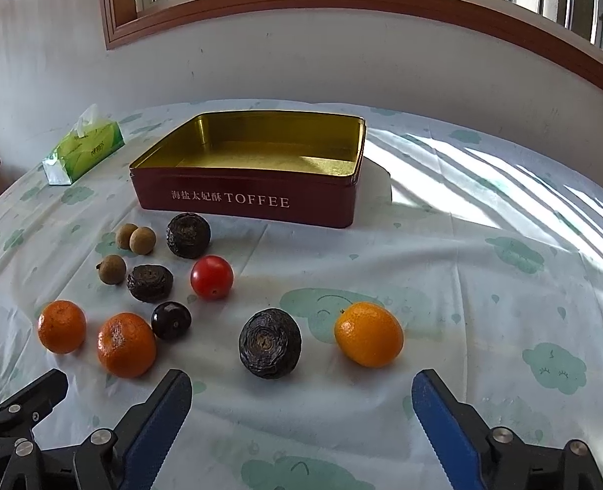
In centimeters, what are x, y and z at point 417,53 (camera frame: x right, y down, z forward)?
(24.9, -43.4, 54.4)

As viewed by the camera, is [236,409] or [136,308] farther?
[136,308]

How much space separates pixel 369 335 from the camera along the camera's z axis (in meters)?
0.16

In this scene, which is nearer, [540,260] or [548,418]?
[548,418]

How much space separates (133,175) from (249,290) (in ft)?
0.61

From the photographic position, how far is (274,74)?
67.9 cm

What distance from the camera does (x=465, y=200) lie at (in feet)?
1.03

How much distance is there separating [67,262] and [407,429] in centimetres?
33.5

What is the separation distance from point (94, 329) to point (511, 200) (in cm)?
46.8

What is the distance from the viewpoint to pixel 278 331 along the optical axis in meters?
0.16

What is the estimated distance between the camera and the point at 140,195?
29.4cm

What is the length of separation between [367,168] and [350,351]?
259mm

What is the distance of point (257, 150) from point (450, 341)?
1.098ft

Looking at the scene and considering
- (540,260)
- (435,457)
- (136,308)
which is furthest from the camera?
(540,260)

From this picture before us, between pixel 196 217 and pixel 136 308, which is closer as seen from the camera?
pixel 136 308

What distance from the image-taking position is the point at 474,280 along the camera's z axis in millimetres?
222

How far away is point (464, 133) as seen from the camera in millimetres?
483

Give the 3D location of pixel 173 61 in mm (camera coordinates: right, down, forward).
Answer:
(-359, -541, 708)

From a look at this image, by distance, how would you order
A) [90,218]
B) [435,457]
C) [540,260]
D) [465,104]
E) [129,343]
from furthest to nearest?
[465,104], [90,218], [540,260], [129,343], [435,457]

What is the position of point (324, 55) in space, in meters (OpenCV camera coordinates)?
(0.051, -0.448, 0.615)

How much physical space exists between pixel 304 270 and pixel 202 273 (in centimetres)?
7.7

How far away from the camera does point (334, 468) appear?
0.12 metres

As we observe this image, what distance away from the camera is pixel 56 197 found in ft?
1.17
